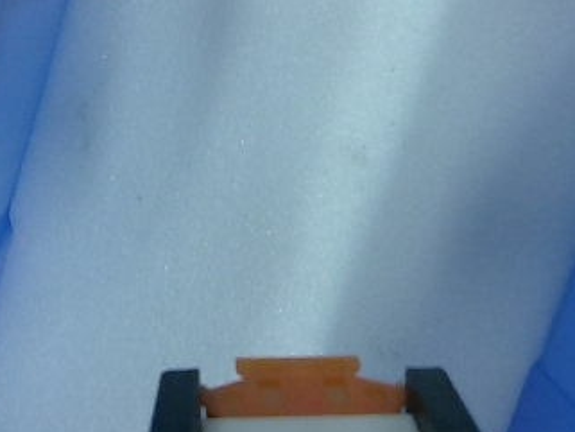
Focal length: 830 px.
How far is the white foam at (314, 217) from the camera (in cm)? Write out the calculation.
Actual size: about 18.9 cm
Edges: (34, 136), (560, 289)
Apparent size = sqrt((560 - 34)^2 + (289 - 136)^2) = 548 px
Distance from the camera = focal length * actual size / apparent size = 830 * 18.9 / 548 = 28.6 cm
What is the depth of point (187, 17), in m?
0.264
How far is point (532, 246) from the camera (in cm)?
29.1
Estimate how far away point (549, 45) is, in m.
0.279
